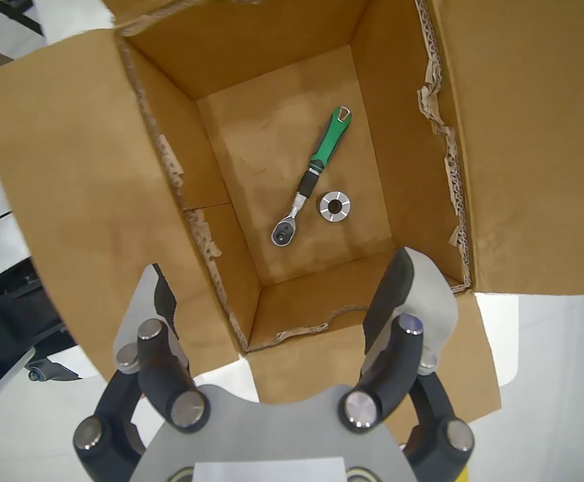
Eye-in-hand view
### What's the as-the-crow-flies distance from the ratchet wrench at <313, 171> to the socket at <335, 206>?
~5.8 centimeters

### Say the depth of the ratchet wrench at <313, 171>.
~32.2 centimeters

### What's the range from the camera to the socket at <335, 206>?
~31.1 centimeters

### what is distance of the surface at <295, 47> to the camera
~26.5 centimeters

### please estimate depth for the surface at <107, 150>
~17.2 centimeters

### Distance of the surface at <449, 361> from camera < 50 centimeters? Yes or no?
yes

